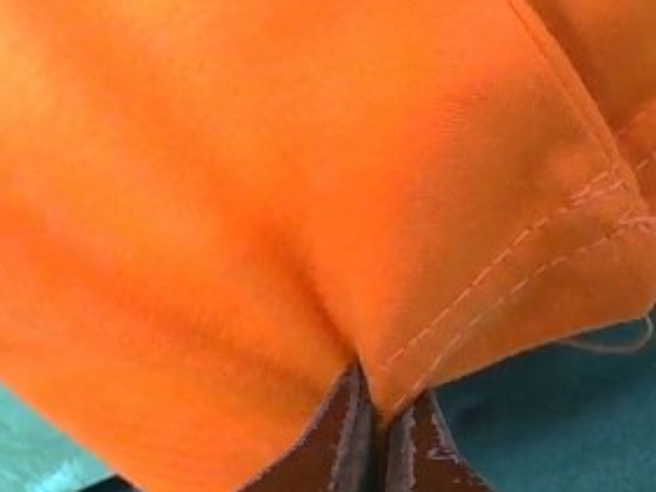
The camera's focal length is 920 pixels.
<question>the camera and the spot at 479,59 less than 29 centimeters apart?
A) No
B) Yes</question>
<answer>B)</answer>
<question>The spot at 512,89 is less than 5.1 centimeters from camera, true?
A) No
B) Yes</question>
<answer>A)</answer>
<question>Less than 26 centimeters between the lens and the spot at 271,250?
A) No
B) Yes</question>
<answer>B)</answer>
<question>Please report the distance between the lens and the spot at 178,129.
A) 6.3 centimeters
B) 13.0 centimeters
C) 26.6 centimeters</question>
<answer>B)</answer>
